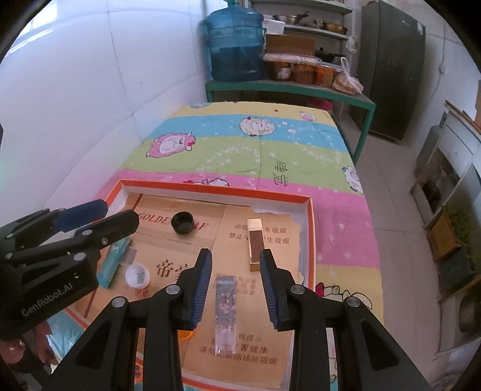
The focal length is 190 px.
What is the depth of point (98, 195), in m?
0.301
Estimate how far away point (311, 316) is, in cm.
6.0
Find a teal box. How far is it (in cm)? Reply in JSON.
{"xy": [112, 261], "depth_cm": 19.4}
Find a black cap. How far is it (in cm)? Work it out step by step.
Pixel: (183, 222)
Edges: (171, 226), (194, 220)
Size in pixels = √((194 - 171)² + (226 - 220)²) = 24 px
Actual size ≈ 3.1 cm
Distance from the camera = focal length · actual size / size in pixels = 190 · 3.1 / 24 = 24.5 cm
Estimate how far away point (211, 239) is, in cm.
22.4
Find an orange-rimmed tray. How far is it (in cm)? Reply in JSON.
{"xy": [310, 228], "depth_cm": 20.0}
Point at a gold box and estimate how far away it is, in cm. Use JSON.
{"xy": [255, 243], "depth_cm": 19.7}
